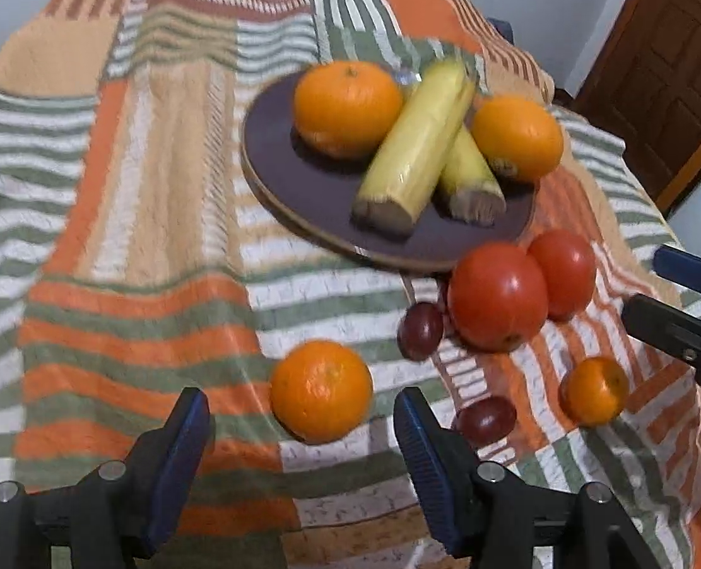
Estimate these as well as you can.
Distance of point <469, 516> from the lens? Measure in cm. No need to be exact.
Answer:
around 6 cm
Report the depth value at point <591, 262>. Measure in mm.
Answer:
around 176 mm
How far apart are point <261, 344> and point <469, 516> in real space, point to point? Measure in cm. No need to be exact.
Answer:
around 11 cm
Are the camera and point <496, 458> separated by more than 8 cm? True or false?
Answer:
true
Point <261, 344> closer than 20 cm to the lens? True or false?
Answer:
true
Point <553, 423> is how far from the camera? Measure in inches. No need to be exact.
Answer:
around 6 in
